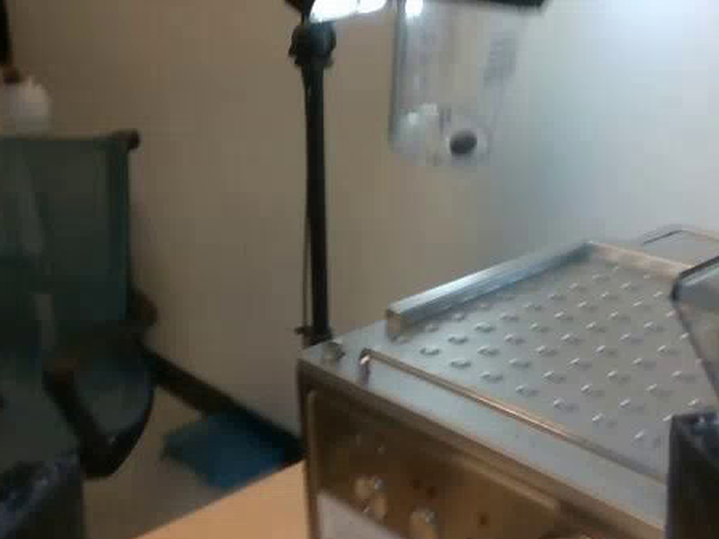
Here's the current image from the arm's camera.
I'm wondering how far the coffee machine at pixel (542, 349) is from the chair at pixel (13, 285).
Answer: They're about 4.6 ft apart.
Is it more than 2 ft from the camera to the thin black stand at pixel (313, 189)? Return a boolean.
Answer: true
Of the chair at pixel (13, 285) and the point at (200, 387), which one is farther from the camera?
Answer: The more distant is the point at (200, 387).
